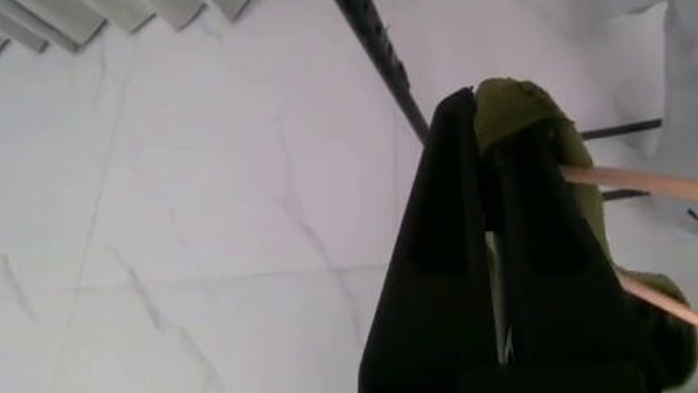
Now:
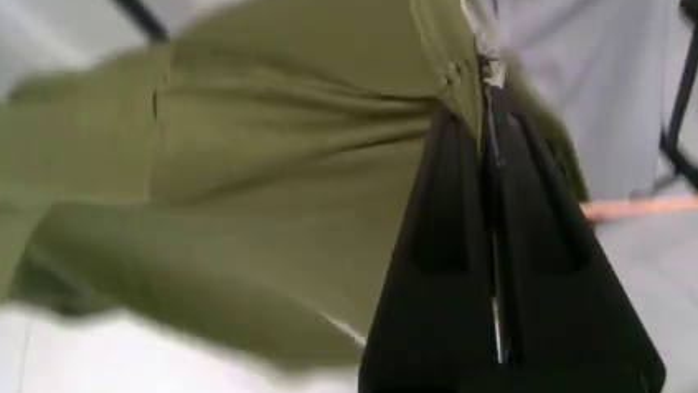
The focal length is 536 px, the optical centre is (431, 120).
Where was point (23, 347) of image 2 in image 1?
[113, 136]
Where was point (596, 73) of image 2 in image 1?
out of view
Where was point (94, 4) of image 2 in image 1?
out of view
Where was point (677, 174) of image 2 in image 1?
out of view
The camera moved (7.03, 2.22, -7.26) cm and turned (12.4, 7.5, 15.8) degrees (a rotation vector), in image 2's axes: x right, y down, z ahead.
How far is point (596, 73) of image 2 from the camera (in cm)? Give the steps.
Match in image 1: out of view, so can't triangulate
Depth ~ 66.4 cm
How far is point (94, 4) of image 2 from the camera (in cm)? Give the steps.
Match in image 1: out of view, so can't triangulate
Depth ~ 115.2 cm
